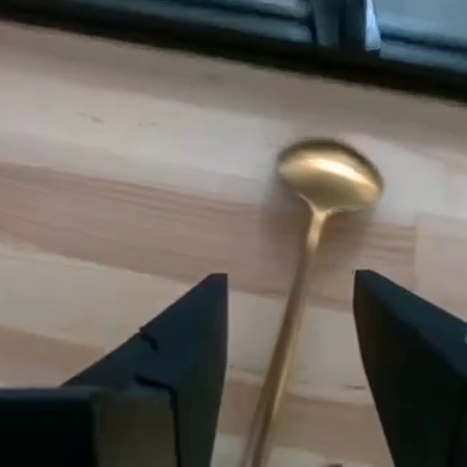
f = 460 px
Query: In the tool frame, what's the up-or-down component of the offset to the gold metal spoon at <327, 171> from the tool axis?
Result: 0.3 inches up
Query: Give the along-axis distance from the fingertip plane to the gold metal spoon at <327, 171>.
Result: About 3.0 inches
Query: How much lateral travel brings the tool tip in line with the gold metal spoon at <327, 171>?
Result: 0.8 inches right
